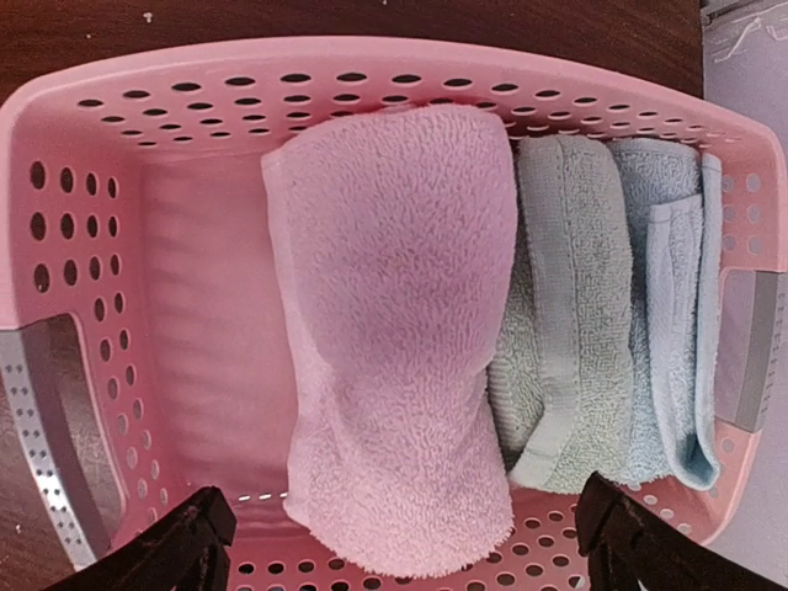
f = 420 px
[request] State the lateral offset of the perforated plastic basket @ column 197, row 369 with respect to the gripper tips. In m, please.
[reply] My estimate is 0.091 m to the left.
[request] The perforated plastic basket @ column 197, row 369: how far in front of the fingers, along the direction the hand points in m?
[reply] Around 0.077 m forward.
